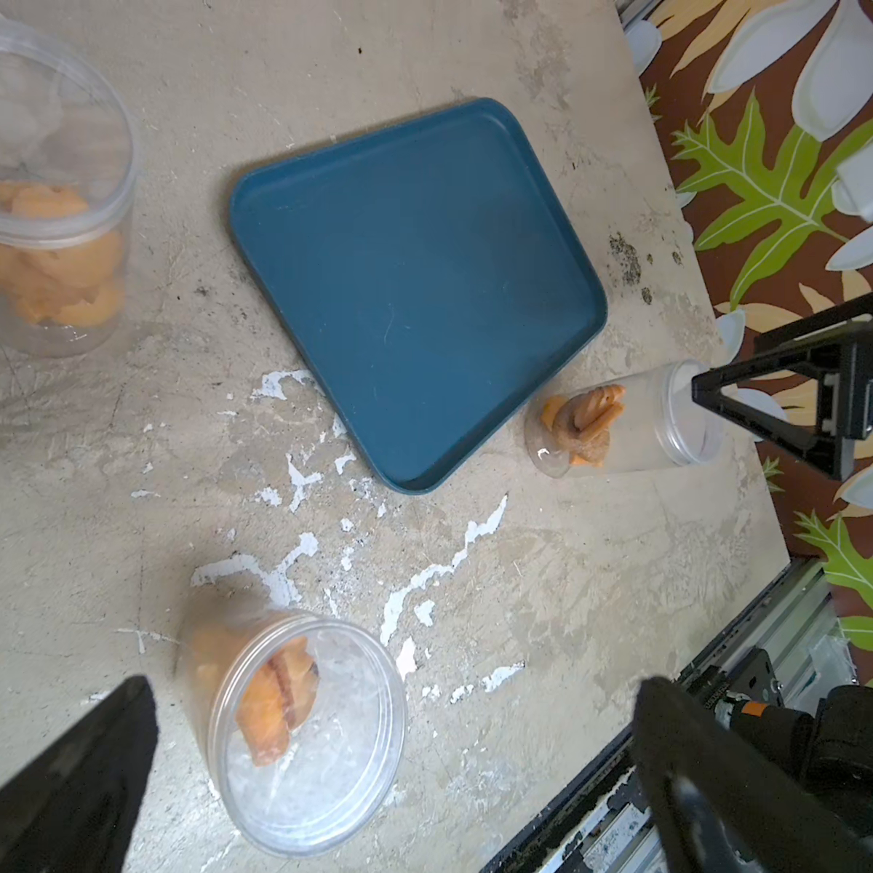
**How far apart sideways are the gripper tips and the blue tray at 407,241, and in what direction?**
right: 8 mm

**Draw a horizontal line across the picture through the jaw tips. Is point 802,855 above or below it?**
below

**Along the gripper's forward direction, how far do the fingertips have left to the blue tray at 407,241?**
approx. 326 mm

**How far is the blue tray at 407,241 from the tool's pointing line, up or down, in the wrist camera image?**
up: 42 mm

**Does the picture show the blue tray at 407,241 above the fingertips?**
yes

